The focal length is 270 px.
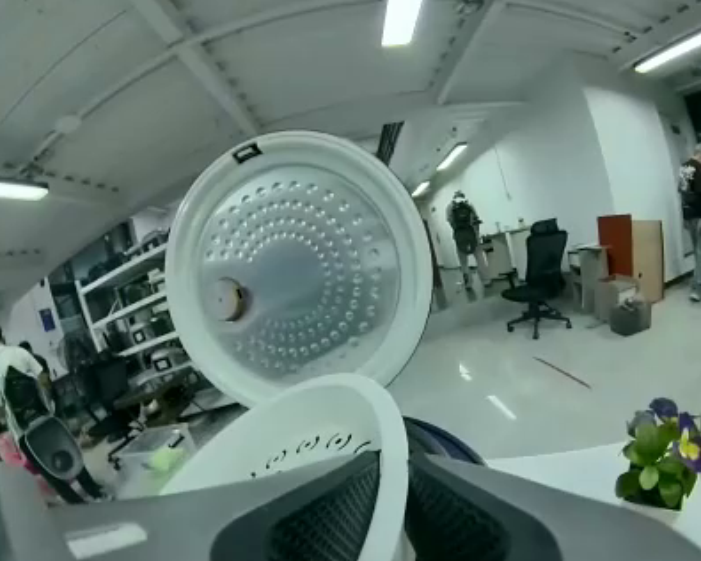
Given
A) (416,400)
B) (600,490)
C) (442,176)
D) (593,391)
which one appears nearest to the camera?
(600,490)

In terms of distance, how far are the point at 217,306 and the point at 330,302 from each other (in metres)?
0.116

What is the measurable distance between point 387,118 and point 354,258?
320.6 centimetres

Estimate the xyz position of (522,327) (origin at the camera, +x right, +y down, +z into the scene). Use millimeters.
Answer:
(1777, 452, 2399)

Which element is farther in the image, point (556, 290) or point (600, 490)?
point (556, 290)

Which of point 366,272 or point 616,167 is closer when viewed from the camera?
point 366,272

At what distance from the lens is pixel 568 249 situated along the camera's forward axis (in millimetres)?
2471

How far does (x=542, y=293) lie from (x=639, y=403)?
145.2 cm

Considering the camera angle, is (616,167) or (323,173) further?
(616,167)

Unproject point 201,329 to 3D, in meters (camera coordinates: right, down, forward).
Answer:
(-0.158, 0.047, 0.271)

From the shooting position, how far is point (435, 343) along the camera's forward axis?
9.165ft

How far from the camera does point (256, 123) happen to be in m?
2.687

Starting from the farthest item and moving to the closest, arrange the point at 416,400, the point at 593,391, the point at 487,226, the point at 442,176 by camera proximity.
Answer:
1. the point at 442,176
2. the point at 487,226
3. the point at 416,400
4. the point at 593,391

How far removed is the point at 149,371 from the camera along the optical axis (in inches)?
105.72

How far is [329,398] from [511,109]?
4341mm

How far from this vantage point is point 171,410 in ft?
7.759

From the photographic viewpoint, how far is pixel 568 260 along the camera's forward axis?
2.337 meters

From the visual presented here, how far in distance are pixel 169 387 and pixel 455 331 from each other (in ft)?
10.533

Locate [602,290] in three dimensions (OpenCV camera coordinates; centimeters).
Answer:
(231.4, 0.7, 185.4)

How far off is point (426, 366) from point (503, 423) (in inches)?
43.23

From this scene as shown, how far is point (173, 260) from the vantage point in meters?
0.267

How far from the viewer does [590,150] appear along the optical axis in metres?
2.034

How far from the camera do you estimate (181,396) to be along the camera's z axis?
2.615 meters
